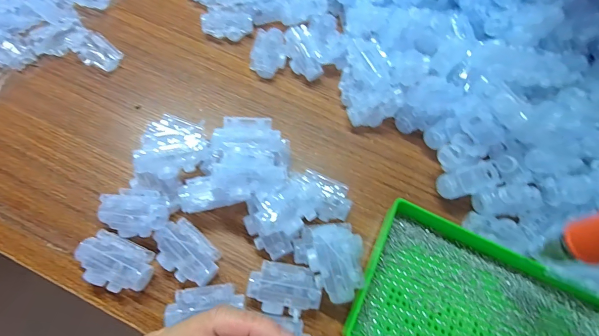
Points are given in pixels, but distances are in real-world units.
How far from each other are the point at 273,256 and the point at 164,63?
11.80 inches

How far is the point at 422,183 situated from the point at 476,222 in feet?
0.24

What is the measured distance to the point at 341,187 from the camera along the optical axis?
0.35 meters

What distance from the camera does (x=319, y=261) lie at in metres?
0.30

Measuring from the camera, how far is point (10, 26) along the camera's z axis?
1.376 feet

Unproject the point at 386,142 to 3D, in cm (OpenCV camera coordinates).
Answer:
(11.2, -3.3, 41.6)

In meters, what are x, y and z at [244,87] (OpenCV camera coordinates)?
(-0.074, -0.109, 0.437)

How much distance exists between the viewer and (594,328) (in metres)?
0.32

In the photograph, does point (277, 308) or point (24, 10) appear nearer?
point (277, 308)

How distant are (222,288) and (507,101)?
0.35 meters

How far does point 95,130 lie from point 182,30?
0.626 feet

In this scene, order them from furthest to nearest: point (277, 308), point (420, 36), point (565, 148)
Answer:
point (420, 36)
point (565, 148)
point (277, 308)

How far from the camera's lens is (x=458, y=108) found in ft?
1.23

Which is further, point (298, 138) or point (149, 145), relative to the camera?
point (298, 138)

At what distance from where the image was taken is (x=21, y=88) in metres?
0.40

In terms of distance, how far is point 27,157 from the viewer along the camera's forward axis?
14.43 inches

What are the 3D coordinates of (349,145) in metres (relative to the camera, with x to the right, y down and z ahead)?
(0.063, -0.029, 0.409)

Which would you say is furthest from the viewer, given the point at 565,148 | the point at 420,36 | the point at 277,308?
the point at 420,36

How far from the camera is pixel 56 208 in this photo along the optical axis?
1.136 ft

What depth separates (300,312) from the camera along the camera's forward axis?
312mm

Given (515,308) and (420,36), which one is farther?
(420,36)

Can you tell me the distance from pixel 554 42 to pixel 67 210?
0.64 m

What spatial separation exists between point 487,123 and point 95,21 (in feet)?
1.73
